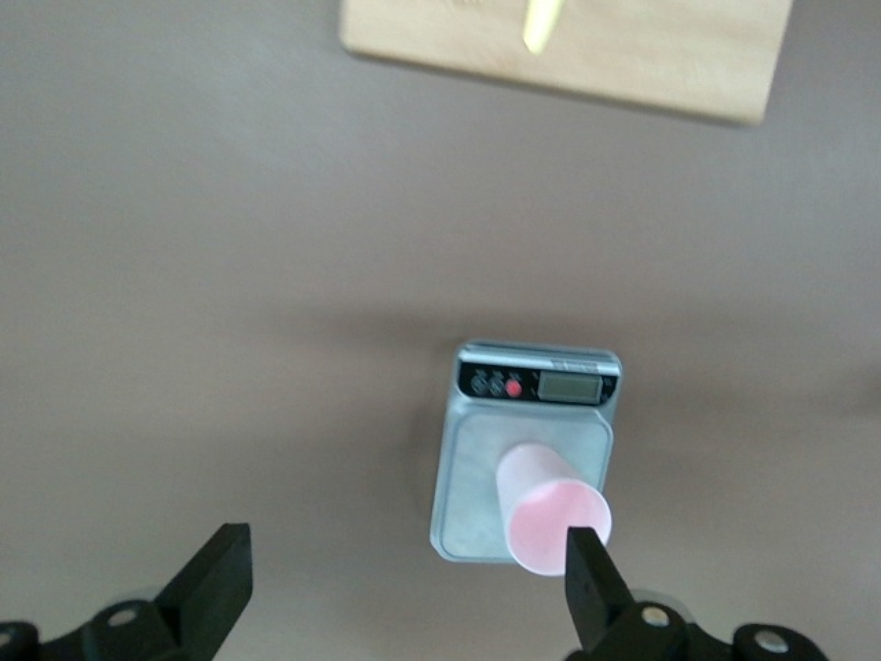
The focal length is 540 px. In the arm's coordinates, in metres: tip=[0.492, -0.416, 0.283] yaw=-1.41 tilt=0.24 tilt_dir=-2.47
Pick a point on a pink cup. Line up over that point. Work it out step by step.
Pink cup: at (545, 499)
Going straight down, the gripper lands at: (389, 311)
Error right in the image ≈ 0.098 m
Error up in the image ≈ -0.108 m
Image right, in the arm's axes = (cos(yaw), sin(yaw)) = (cos(-1.41), sin(-1.41)) = (0.160, -0.987)
Image up, in the arm's axes = (-sin(yaw), cos(yaw)) = (0.987, 0.160)
Move = error right * image right + error up * image up = 0.098 * (0.160, -0.987) + (-0.108) * (0.987, 0.160) = (-0.091, -0.114) m
Goal = tip + move = (0.492, -0.416) + (-0.091, -0.114) = (0.401, -0.530) m
Length of the move = sqrt((-0.091)^2 + (-0.114)^2) = 0.146 m
Already lined up (within 0.02 m)? 0.146 >= 0.02, so no
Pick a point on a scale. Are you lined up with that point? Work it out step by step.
Scale: at (515, 393)
Going straight down, the gripper lands at: (389, 311)
Error right in the image ≈ 0.103 m
Error up in the image ≈ -0.073 m
Image right, in the arm's axes = (cos(yaw), sin(yaw)) = (cos(-1.41), sin(-1.41)) = (0.160, -0.987)
Image up, in the arm's axes = (-sin(yaw), cos(yaw)) = (0.987, 0.160)
Move = error right * image right + error up * image up = 0.103 * (0.160, -0.987) + (-0.073) * (0.987, 0.160) = (-0.056, -0.113) m
Goal = tip + move = (0.492, -0.416) + (-0.056, -0.113) = (0.436, -0.529) m
Length of the move = sqrt((-0.056)^2 + (-0.113)^2) = 0.126 m
Lined up (within 0.02 m)? 0.126 >= 0.02, so no
